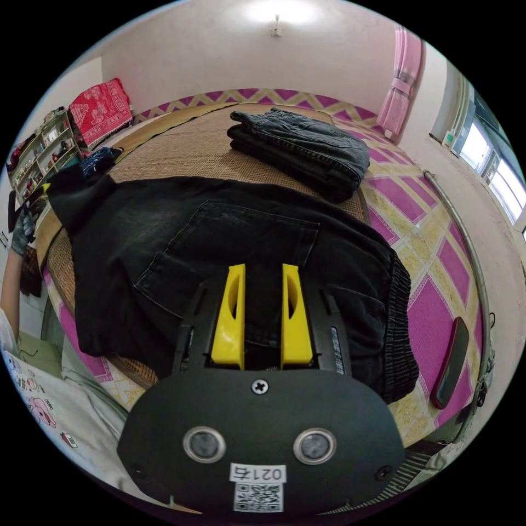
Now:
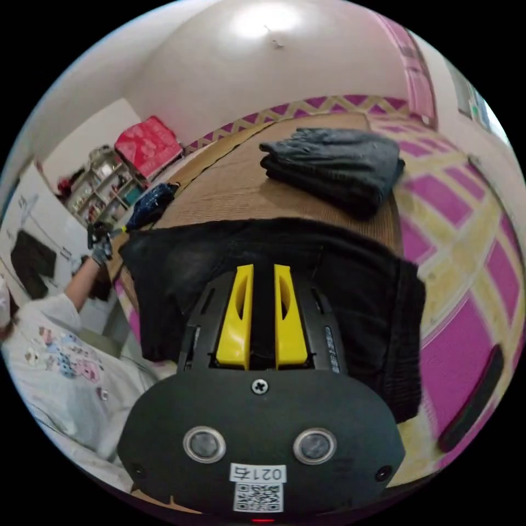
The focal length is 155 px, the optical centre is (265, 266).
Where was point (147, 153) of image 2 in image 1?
[95, 118]
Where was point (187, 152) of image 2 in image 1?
[136, 120]
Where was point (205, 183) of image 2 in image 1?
[153, 149]
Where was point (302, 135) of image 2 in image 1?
[277, 114]
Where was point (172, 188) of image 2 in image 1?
[115, 153]
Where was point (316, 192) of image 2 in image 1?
[289, 169]
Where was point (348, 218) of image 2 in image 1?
[322, 200]
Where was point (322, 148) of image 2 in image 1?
[299, 130]
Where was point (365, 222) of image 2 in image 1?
[337, 206]
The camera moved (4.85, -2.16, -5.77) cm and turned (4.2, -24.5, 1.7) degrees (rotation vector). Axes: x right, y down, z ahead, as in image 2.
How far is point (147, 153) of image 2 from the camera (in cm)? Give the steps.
In image 1: (95, 118)
Lens distortion: too large to triangulate
Estimated depth ≈ 171.6 cm
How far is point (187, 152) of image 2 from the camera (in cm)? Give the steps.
In image 1: (136, 120)
Lens distortion: too large to triangulate
Estimated depth ≈ 218.6 cm
